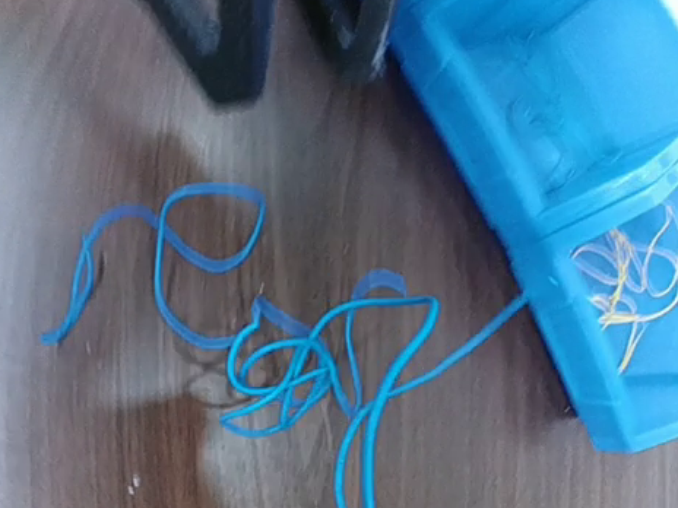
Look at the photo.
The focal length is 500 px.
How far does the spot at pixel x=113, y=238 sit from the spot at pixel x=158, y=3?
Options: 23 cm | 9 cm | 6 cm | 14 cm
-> 14 cm
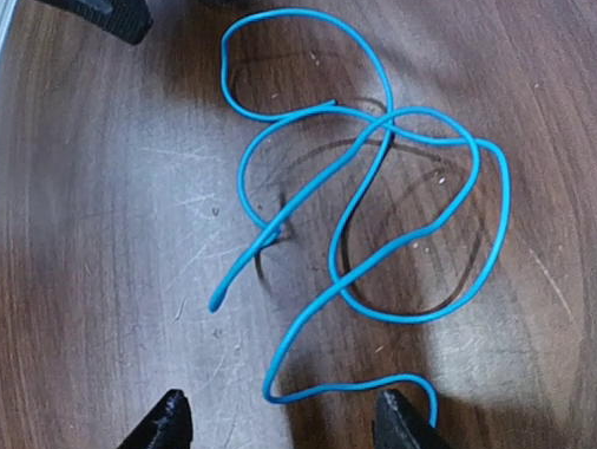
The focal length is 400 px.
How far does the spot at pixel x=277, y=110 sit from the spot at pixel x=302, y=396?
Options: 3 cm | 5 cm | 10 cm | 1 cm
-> 10 cm
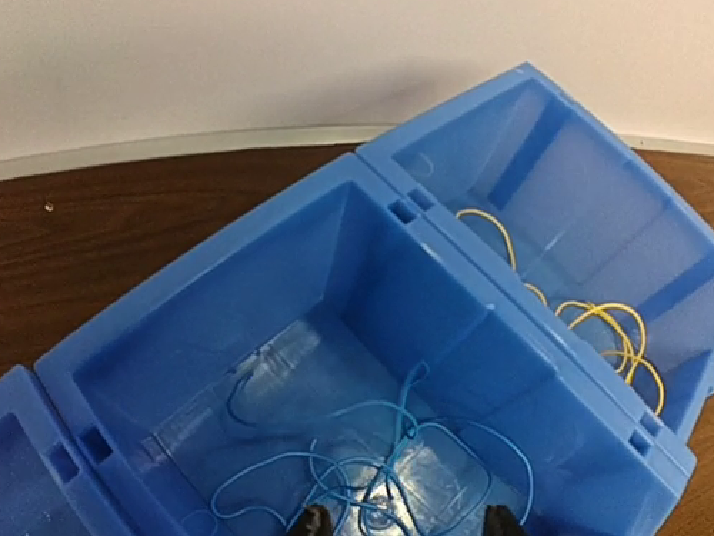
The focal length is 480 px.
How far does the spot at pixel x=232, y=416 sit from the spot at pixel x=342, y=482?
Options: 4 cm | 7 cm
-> 7 cm
